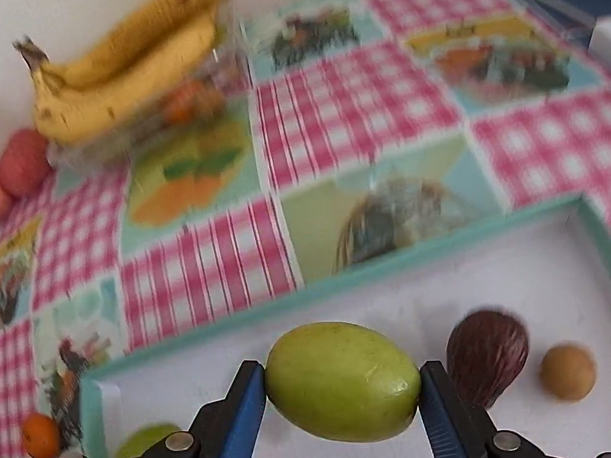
Which of the green fruit seen at <341, 382> or the dark wrinkled fruit seen at <488, 343> does not have the other one to its left, from the camera's view?
the green fruit
To slide the dark wrinkled fruit seen at <488, 343> horizontally in the image until it touches the green fruit seen at <341, 382>, which way does the dark wrinkled fruit seen at <488, 343> move, right or left?
left
